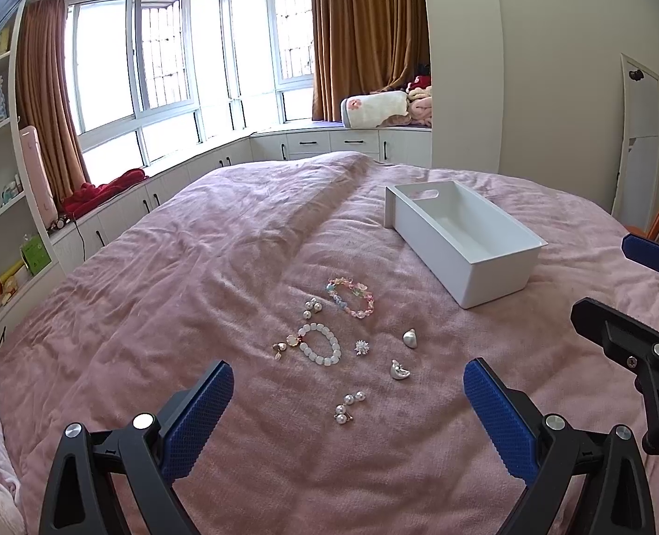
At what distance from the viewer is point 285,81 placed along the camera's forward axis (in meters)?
2.311

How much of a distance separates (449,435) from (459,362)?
0.349ft

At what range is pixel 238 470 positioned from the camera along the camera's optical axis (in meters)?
0.234

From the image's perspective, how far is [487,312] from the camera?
0.398m

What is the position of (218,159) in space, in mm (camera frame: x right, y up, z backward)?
(-812, 789, -1868)

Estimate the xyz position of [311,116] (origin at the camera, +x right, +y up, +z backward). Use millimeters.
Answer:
(-176, 1366, -2322)

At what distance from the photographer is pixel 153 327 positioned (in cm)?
40.3

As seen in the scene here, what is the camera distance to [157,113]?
5.950 ft

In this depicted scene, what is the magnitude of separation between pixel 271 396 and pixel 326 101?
2420mm

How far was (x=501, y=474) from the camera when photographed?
0.673ft

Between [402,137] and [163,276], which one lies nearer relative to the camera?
[163,276]

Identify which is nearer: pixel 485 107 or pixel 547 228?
pixel 547 228

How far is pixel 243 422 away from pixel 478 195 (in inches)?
22.83

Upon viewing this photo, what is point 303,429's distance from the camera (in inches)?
10.94

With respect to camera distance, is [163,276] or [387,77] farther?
[387,77]

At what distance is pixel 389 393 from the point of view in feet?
1.034

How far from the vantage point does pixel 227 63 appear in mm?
2325

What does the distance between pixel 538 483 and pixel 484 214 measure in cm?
57.0

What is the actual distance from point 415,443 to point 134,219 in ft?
5.461

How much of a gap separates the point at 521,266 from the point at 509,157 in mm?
1230

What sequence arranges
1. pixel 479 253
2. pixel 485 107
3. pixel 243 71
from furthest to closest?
1. pixel 243 71
2. pixel 485 107
3. pixel 479 253

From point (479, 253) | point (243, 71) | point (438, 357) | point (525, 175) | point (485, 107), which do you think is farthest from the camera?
point (243, 71)

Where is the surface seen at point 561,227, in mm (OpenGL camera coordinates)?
(607, 116, -565)
